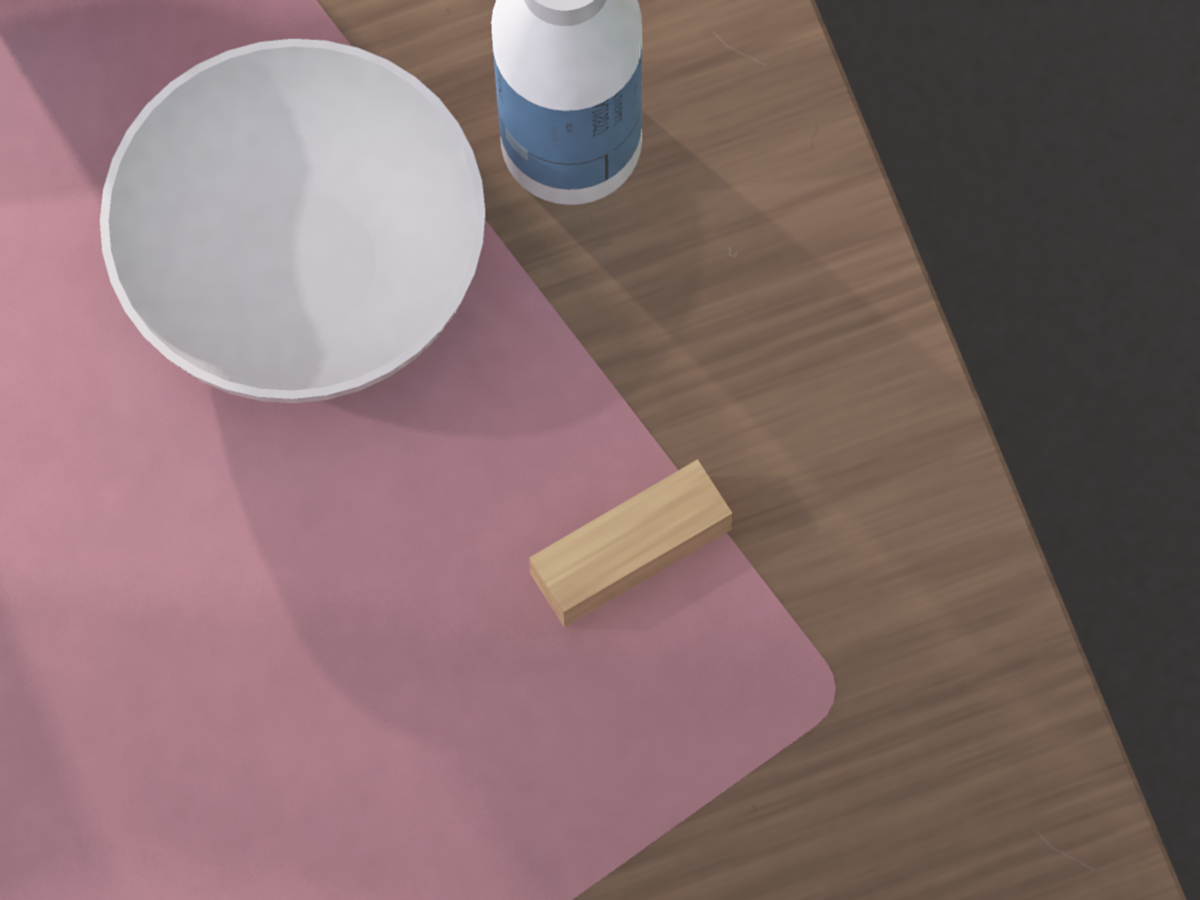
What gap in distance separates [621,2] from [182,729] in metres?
0.297

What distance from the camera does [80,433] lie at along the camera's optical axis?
1.587 meters

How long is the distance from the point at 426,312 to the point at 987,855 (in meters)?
0.276

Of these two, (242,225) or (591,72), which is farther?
(242,225)

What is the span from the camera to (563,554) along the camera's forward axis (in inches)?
61.06

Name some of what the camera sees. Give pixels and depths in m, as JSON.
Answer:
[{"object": "block", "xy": [630, 543], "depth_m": 1.552}]

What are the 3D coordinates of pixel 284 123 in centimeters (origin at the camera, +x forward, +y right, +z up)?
(160.5, -11.4, 11.8)

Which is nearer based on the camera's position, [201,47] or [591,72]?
[591,72]

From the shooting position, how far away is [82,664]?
5.120 ft

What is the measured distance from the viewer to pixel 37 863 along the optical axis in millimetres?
1539

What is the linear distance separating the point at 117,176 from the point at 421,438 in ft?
0.467

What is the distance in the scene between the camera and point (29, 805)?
1.545 meters

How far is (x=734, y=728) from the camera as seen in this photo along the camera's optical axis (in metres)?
1.551

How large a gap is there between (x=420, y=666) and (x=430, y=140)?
0.188 meters

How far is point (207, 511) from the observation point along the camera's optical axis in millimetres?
1578

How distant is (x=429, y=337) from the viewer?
5.063 ft

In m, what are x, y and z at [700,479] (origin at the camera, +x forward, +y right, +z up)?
(1.559, 0.035, -0.010)
